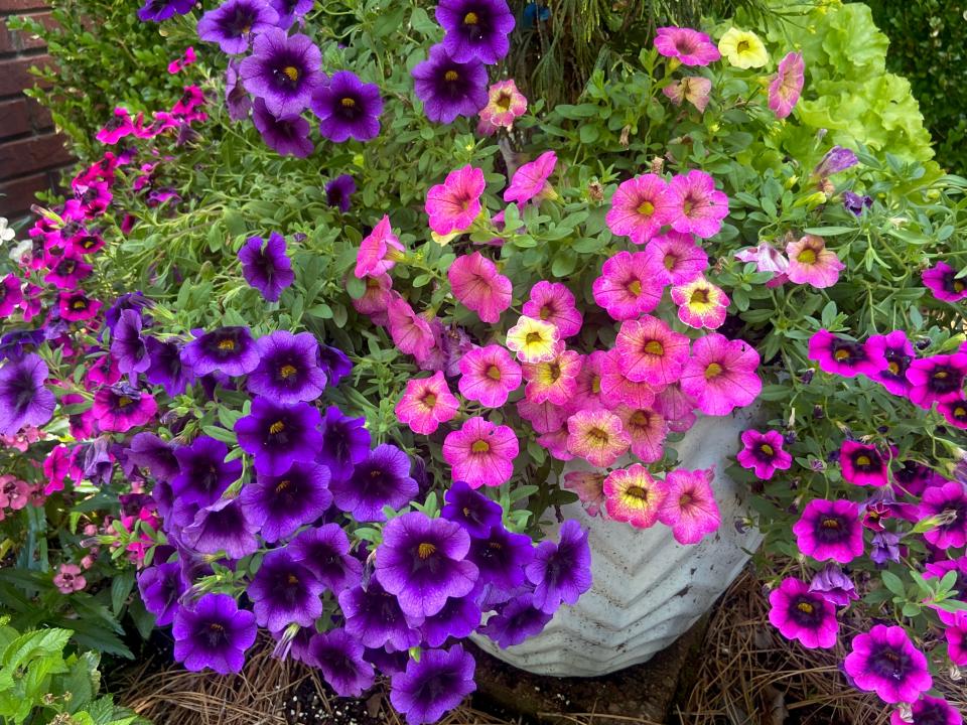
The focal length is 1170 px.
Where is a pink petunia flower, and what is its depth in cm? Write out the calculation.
Location: (721, 375)
Opposite edges: (714, 332), (727, 413)
Apparent span = √((727 − 714)² + (413 − 332)²) = 82 px
Physical span ≈ 4.6 cm
Depth = focal length × physical span / apparent span = 1170 × 4.6 / 82 = 65.6 cm
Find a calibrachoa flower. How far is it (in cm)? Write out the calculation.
Location: (888, 665)
Opposite edges: (853, 641), (929, 689)
Apparent span = √((929 − 853)² + (689 − 641)²) = 90 px
Physical span ≈ 5.2 cm
Depth = focal length × physical span / apparent span = 1170 × 5.2 / 90 = 67.6 cm
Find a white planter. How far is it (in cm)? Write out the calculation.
Location: (645, 576)
Opposite edges: (556, 675), (755, 411)
Apparent span = √((755 − 556)² + (675 − 411)²) = 331 px
Physical span ≈ 22.8 cm
Depth = focal length × physical span / apparent span = 1170 × 22.8 / 331 = 80.6 cm
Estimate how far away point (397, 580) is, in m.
0.61
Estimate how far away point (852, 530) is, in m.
0.69
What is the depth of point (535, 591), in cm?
65.6
